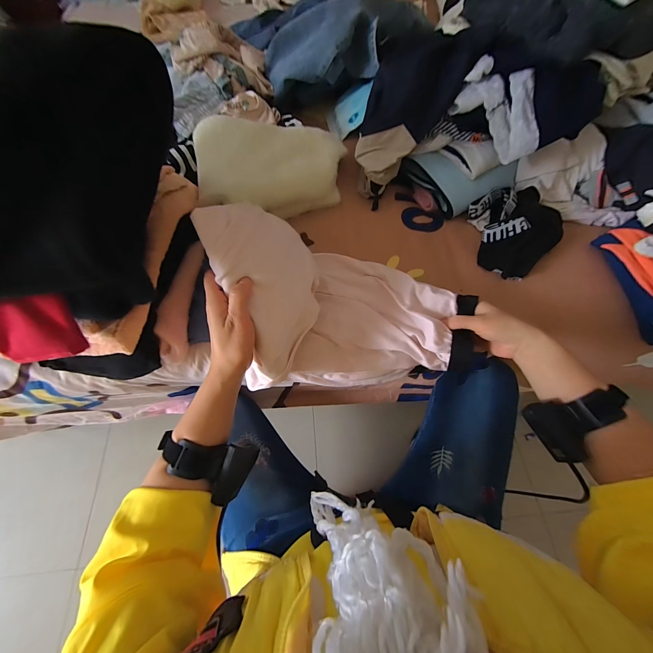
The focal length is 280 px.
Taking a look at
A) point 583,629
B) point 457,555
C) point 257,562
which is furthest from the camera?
point 257,562

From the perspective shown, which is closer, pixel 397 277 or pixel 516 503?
pixel 397 277

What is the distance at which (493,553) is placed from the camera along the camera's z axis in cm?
21.6

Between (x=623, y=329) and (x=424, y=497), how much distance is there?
466 mm

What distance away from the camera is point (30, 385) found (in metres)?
0.43

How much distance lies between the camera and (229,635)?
0.19 meters

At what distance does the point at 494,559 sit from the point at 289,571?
16.4cm

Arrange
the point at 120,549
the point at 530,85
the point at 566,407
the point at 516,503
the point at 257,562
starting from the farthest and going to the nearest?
1. the point at 516,503
2. the point at 530,85
3. the point at 257,562
4. the point at 566,407
5. the point at 120,549

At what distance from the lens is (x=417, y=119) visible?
1.650ft

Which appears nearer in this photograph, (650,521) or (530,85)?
(650,521)

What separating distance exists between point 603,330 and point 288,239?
1.951 ft

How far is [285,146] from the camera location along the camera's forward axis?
0.51m

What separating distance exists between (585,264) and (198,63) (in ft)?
2.82

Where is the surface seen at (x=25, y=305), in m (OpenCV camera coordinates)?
(-0.288, -0.020, 0.270)

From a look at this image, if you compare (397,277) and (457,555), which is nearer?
(457,555)

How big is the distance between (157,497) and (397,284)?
0.40 metres

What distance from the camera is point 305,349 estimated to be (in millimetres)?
442

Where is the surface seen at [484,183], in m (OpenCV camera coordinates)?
(0.299, -0.270, 0.533)

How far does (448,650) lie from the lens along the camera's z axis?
0.378 ft

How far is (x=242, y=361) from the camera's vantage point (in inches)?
13.08

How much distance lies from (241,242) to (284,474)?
420mm

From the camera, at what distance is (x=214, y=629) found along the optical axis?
194mm

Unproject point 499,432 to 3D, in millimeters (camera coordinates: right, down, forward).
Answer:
(293, 180, 478)
